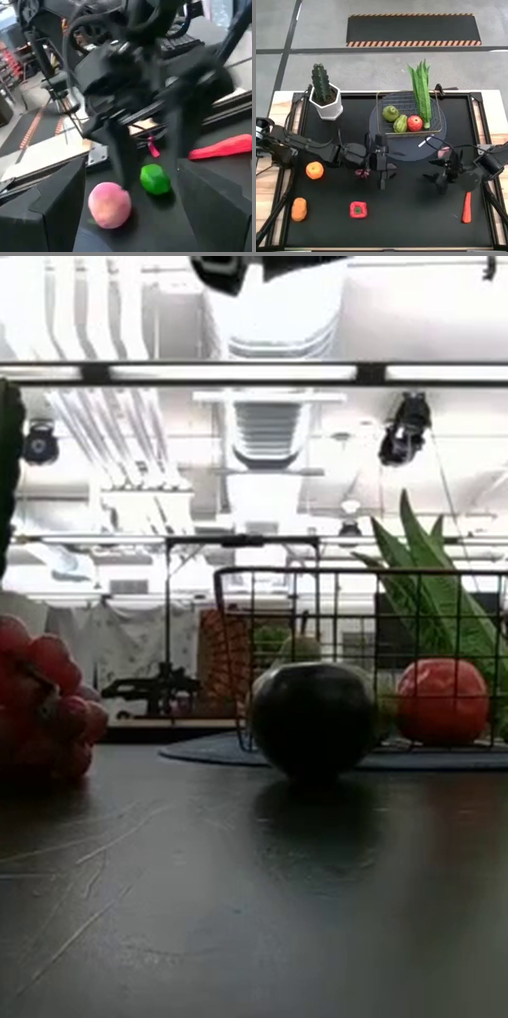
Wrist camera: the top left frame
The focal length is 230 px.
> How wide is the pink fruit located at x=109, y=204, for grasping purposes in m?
0.073 m
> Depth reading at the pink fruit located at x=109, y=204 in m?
0.371 m
